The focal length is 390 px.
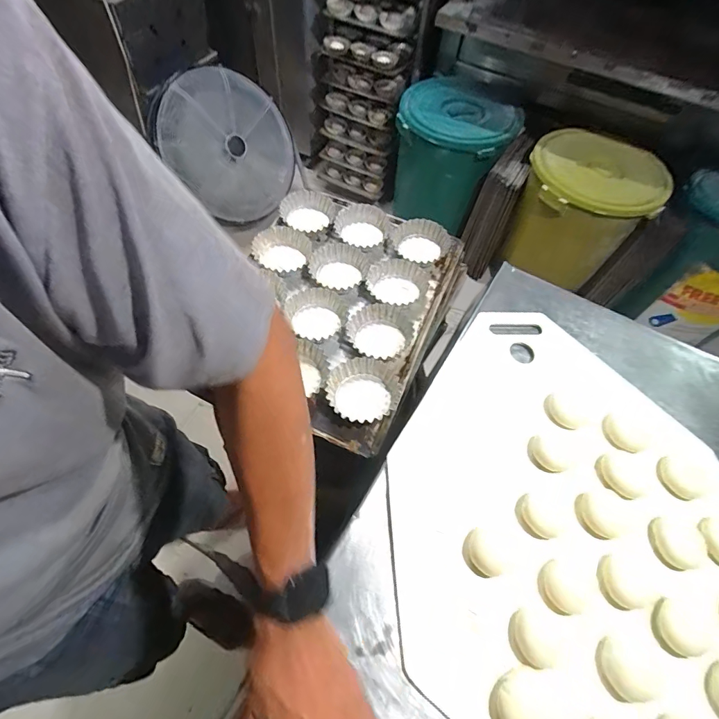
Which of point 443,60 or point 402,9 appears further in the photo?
point 443,60

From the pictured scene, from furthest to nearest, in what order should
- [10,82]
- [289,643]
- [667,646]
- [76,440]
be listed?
[667,646] → [289,643] → [76,440] → [10,82]

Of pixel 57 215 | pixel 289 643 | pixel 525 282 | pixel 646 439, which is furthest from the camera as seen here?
pixel 525 282

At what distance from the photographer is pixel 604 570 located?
1.265 feet

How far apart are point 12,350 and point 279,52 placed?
5.418ft

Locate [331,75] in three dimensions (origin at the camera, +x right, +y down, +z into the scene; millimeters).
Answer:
(-102, -1033, 1433)

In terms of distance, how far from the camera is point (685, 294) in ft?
4.406

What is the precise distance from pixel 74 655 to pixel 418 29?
5.324 ft

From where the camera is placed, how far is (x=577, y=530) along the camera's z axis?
41.6cm

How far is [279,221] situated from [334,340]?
0.809 feet

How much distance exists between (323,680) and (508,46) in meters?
1.476

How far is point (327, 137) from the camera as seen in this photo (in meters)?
1.608

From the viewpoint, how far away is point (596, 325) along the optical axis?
57.8cm

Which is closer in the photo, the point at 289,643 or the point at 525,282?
the point at 289,643

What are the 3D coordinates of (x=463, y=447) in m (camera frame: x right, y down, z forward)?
(0.122, 0.104, 0.464)

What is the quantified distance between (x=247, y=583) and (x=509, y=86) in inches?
72.60

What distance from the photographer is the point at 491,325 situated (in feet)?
1.832

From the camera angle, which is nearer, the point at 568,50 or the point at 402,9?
the point at 568,50

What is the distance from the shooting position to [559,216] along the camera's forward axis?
128.0 cm

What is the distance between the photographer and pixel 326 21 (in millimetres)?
1314

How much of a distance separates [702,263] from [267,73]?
5.410 ft

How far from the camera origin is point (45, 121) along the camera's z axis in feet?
0.478

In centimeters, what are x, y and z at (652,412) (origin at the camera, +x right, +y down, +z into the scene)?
(36.7, 6.6, 49.2)
